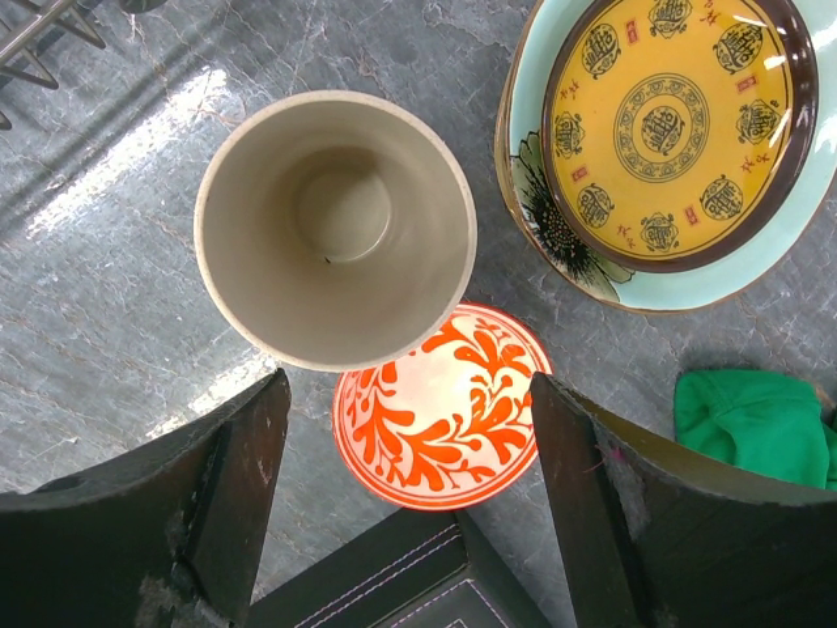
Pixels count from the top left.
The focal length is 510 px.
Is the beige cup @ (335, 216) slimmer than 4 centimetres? No
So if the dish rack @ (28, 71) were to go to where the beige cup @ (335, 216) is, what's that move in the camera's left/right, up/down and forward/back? Right 14.1 centimetres, down 6.2 centimetres and forward 3.9 centimetres
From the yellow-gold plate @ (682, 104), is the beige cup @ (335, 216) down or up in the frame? Down
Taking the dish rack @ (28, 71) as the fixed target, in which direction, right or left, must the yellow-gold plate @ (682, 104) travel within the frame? Left
